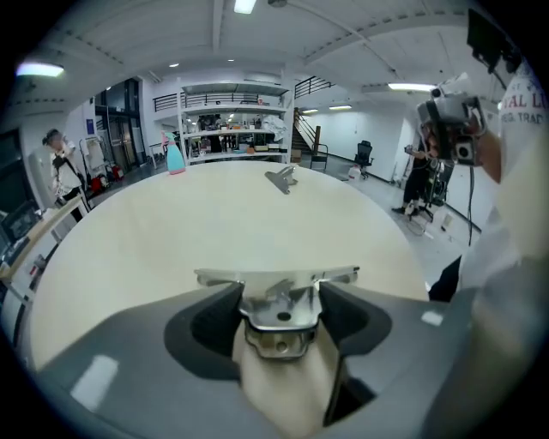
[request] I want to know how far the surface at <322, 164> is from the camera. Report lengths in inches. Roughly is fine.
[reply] 132in.
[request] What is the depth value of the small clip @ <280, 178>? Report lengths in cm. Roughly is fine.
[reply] 37cm.
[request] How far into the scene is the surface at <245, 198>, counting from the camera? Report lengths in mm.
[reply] 296mm.
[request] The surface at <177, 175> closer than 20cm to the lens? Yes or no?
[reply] No.
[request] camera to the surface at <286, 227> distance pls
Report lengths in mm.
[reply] 210mm.
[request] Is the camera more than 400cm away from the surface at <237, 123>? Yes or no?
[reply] No.
